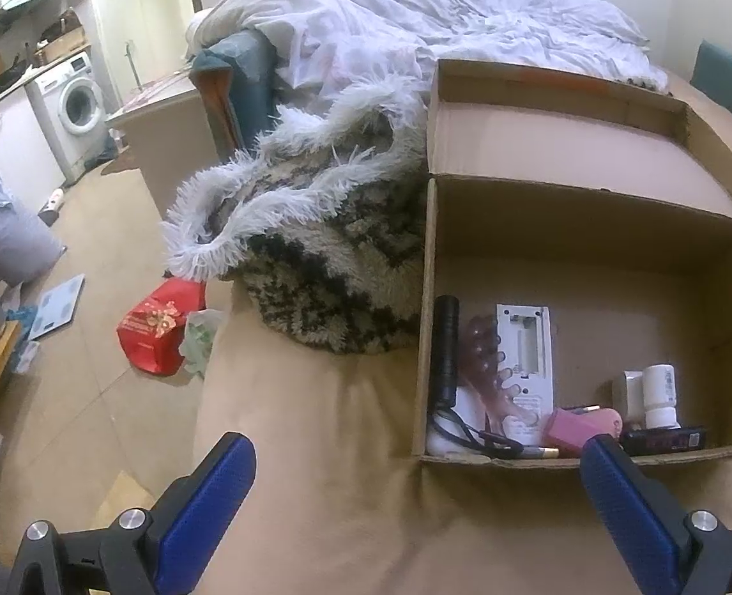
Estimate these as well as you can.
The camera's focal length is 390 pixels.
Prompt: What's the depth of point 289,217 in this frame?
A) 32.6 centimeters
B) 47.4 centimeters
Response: A) 32.6 centimeters

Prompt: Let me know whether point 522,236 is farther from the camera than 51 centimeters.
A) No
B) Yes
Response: A) No

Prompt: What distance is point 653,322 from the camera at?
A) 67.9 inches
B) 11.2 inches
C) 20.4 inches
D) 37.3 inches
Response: B) 11.2 inches

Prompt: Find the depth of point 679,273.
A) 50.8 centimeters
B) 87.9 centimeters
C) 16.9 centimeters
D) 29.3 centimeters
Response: D) 29.3 centimeters

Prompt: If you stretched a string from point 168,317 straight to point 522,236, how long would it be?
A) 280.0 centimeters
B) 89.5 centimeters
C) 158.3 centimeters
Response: B) 89.5 centimeters

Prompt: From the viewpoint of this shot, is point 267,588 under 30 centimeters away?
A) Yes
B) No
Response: A) Yes

